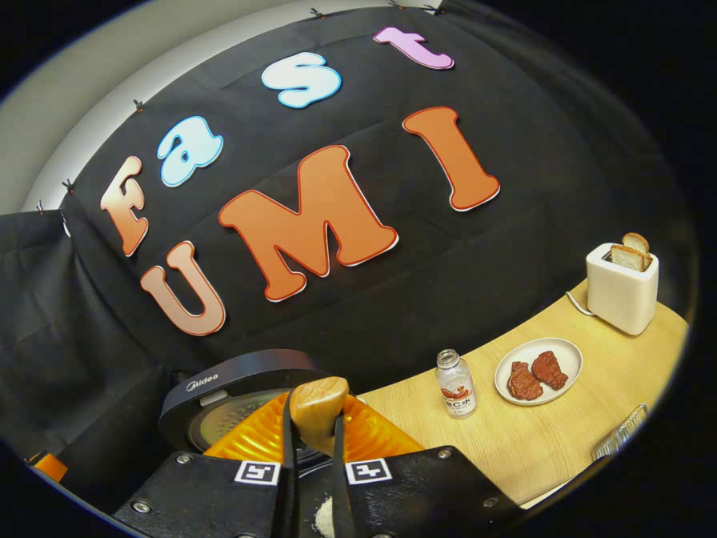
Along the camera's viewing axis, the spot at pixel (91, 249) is 587 mm out.
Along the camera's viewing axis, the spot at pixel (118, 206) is 579 mm out.
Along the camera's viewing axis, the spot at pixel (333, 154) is 560 mm out.
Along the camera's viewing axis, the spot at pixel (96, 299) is 575 mm out.
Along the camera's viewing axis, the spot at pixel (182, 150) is 545 mm out.
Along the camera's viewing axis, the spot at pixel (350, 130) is 546 mm out.
